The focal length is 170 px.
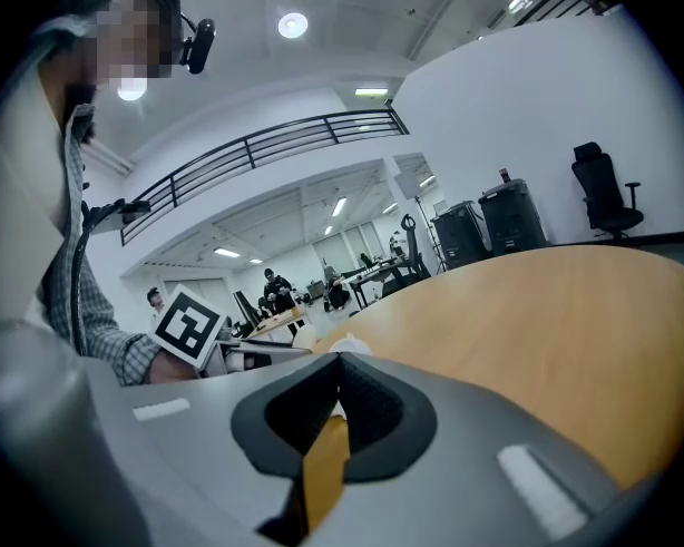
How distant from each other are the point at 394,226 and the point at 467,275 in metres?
4.35

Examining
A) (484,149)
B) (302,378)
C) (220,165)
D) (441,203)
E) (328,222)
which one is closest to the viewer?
(302,378)

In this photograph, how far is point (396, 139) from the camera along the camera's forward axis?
2.41 m

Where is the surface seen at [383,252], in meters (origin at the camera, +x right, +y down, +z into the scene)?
(1.174, -0.597, 4.639)

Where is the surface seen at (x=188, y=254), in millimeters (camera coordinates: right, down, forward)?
(-3220, -393, 2837)

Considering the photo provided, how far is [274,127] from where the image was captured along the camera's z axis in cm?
208.6

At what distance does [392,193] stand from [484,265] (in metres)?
2.43

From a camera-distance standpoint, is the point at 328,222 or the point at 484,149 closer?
the point at 484,149

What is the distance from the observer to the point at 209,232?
253.3 cm

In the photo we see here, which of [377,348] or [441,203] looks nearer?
[377,348]

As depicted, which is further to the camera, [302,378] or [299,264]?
[299,264]

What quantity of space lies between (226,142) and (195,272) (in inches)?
133.43

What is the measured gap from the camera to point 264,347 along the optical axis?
18.4cm

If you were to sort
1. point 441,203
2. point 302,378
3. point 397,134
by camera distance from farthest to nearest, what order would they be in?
1. point 441,203
2. point 397,134
3. point 302,378

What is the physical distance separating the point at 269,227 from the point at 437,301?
3.88m

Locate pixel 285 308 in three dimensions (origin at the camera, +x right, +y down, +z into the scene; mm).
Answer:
(-951, 584, 2748)

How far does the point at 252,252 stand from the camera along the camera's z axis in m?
4.03

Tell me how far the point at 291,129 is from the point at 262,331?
3.20 m

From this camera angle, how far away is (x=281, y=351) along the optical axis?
0.19 meters

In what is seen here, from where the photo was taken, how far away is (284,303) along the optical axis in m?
2.73

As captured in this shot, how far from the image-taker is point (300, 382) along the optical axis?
0.07 m

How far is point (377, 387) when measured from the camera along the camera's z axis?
0.07 meters

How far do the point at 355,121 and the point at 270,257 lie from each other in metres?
3.69
